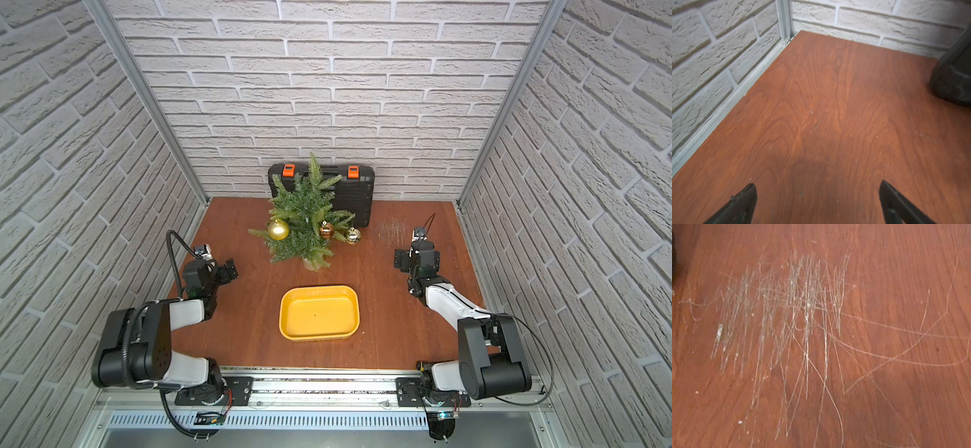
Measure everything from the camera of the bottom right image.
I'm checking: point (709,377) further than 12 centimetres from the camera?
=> yes
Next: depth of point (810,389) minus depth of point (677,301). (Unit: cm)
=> -5.5
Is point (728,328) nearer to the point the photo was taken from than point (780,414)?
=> no
